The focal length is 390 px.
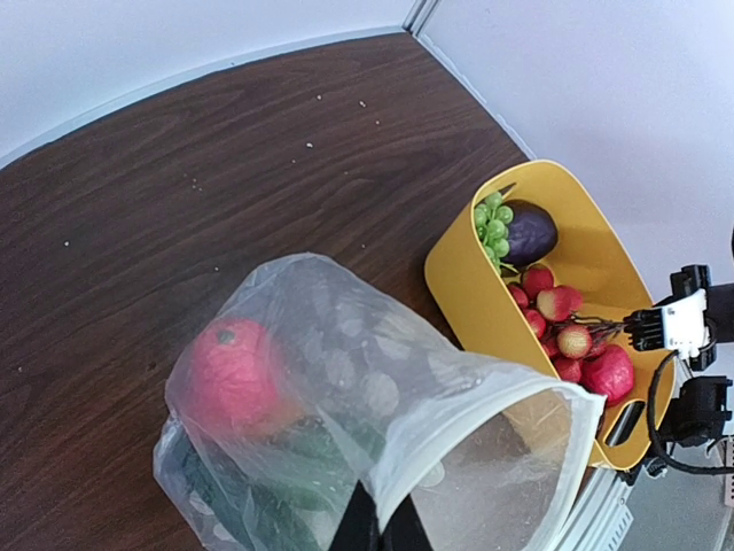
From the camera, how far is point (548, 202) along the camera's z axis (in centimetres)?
42.5

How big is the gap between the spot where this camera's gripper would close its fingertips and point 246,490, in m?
0.17

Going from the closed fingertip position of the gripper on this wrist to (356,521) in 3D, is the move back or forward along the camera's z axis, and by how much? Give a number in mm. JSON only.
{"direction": "back", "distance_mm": 26}

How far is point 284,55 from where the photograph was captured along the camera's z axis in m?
0.46

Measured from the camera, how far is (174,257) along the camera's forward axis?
0.32m

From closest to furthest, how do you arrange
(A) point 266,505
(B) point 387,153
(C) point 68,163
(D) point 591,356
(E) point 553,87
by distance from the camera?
1. (A) point 266,505
2. (C) point 68,163
3. (D) point 591,356
4. (B) point 387,153
5. (E) point 553,87

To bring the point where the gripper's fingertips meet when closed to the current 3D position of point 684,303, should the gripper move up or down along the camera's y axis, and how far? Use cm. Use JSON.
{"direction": "up", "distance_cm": 3.9}

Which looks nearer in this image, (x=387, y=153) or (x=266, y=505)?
(x=266, y=505)

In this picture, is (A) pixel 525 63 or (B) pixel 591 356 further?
(A) pixel 525 63

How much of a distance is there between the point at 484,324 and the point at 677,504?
553mm

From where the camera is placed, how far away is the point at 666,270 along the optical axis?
525 millimetres

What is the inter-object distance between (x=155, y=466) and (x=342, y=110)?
17.27 inches

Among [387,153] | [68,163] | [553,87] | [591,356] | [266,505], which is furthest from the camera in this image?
[553,87]

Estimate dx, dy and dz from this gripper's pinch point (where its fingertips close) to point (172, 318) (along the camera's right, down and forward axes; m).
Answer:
(-0.176, -0.026, 0.207)

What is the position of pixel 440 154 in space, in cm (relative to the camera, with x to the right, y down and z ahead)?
(8.6, -17.7, 49.0)

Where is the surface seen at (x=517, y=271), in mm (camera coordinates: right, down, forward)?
(162, -18, 423)

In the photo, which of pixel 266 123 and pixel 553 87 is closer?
pixel 266 123

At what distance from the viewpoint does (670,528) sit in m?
0.43

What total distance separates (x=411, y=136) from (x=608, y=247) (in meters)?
0.29

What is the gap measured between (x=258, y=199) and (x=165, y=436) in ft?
0.78

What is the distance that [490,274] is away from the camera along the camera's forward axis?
0.30 m

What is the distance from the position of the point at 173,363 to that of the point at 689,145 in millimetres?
692

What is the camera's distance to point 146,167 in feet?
1.09

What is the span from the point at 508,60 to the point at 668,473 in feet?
2.43

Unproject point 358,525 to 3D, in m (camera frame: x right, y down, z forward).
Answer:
(-0.004, 0.047, 0.066)

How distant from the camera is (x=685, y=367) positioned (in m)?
0.58

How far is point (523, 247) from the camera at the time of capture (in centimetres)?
39.8
